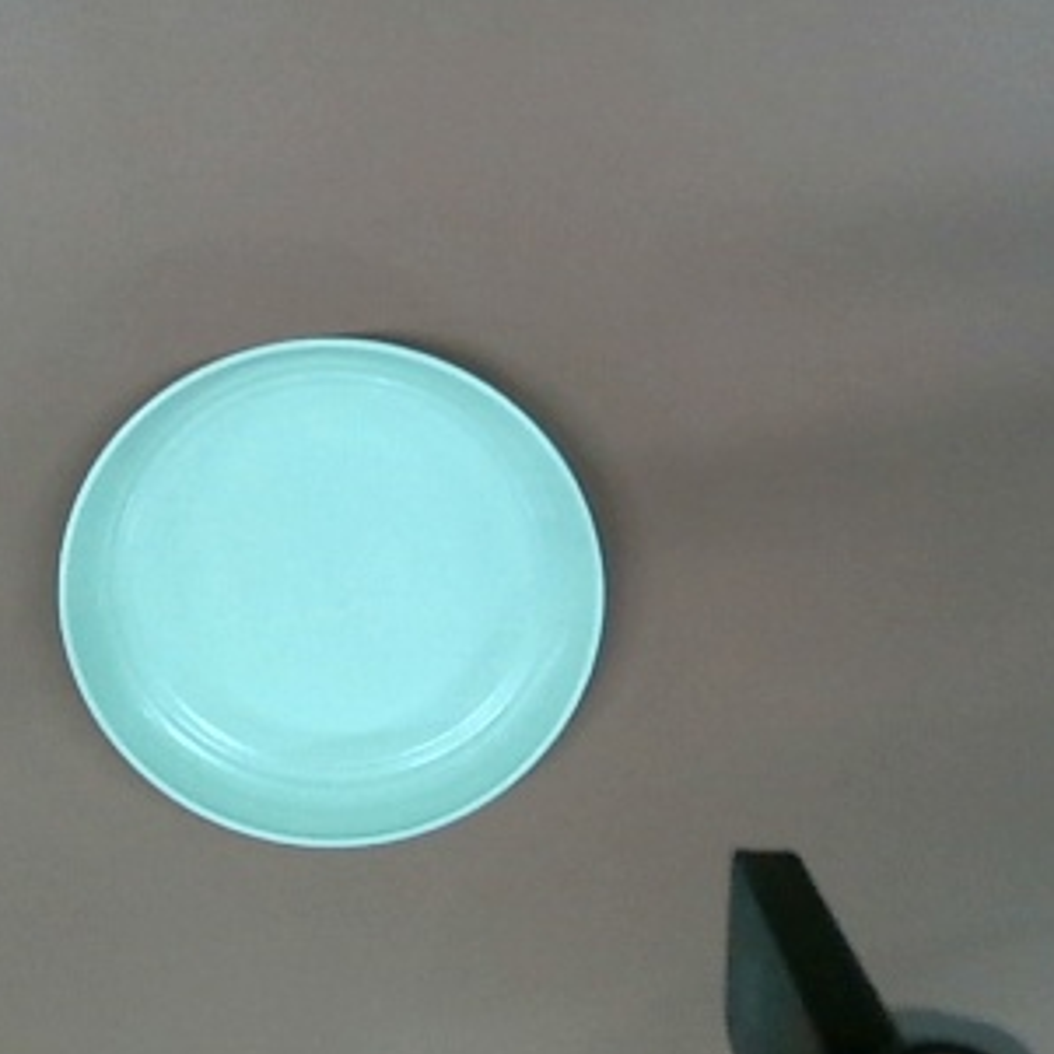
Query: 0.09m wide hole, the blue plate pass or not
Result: No.
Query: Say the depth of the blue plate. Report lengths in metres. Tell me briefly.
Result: Roughly 0.512m.
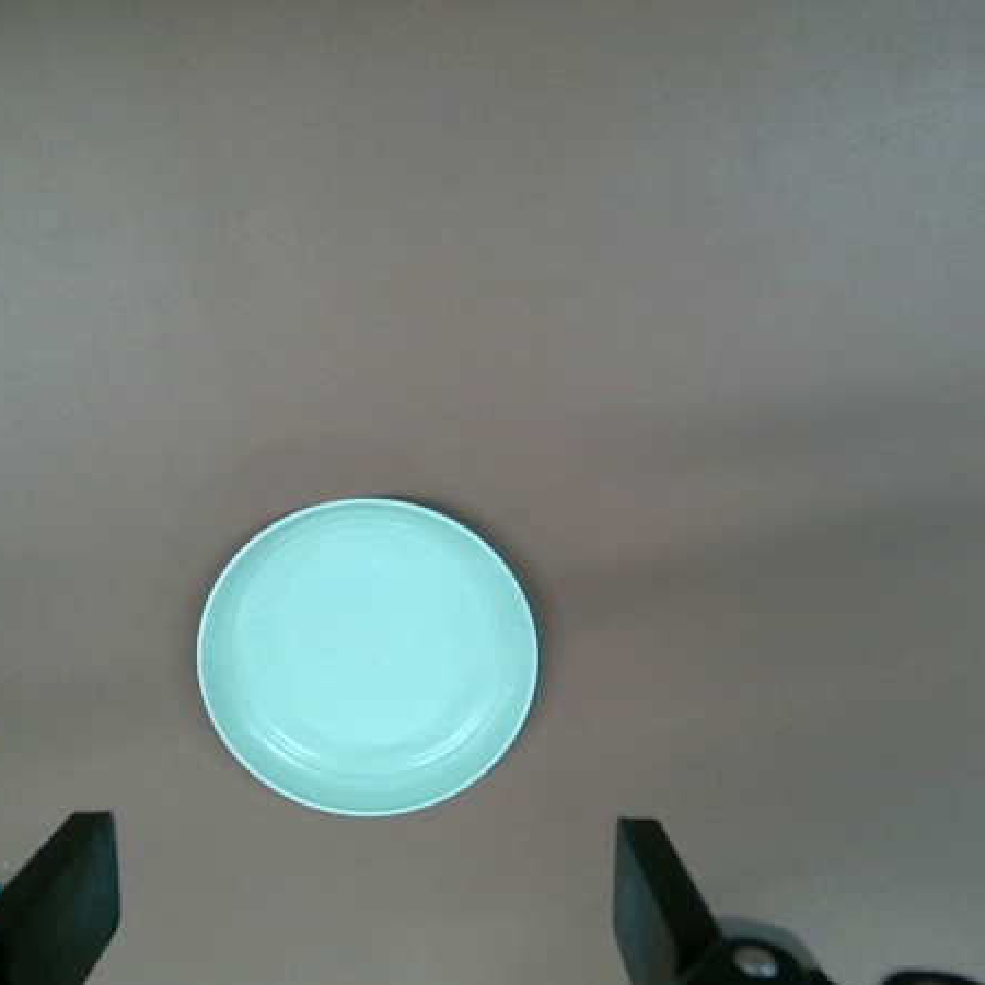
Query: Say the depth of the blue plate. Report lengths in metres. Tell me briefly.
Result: Roughly 0.512m.
